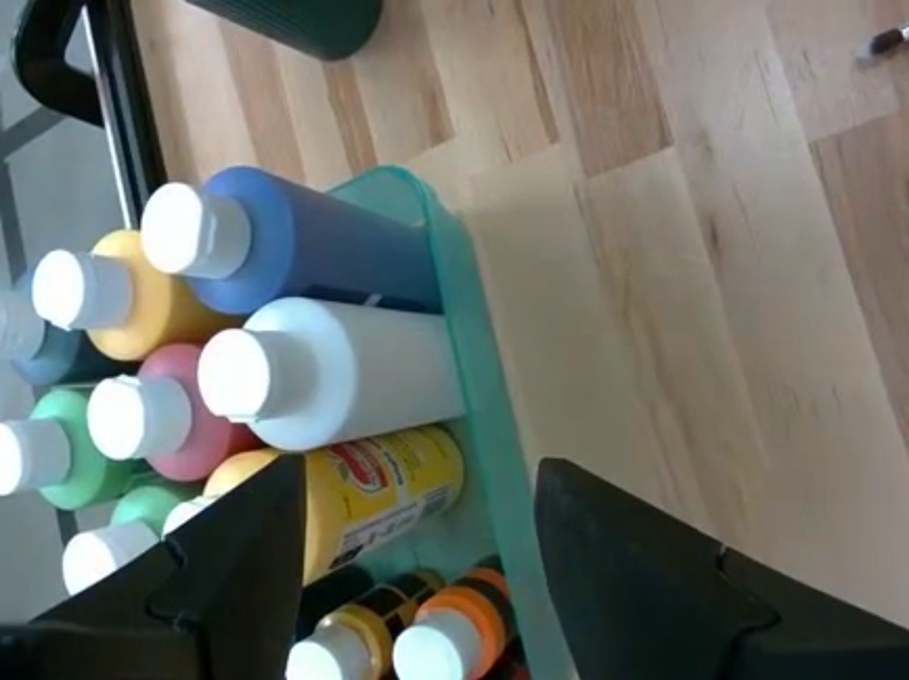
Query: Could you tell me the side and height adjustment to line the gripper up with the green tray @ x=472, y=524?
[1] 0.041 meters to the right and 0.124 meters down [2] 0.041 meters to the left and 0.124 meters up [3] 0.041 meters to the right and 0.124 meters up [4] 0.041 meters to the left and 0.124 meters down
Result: 1
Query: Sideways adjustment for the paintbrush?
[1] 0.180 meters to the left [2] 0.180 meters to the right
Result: 2
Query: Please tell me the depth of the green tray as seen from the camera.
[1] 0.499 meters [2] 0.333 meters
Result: 2
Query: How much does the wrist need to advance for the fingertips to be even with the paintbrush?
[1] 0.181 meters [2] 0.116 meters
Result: 1
